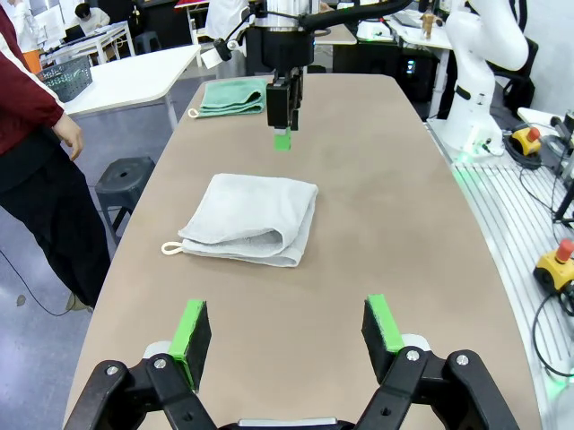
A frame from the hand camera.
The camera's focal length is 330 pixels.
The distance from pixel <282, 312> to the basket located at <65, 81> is 129.1 cm.
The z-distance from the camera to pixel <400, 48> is 180.0 cm.
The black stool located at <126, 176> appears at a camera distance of 140.1 cm.
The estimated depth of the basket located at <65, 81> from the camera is 102.7 cm.
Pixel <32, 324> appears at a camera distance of 129.2 cm.
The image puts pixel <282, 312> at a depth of 40.0 cm.
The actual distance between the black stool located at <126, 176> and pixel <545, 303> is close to 161.2 cm.
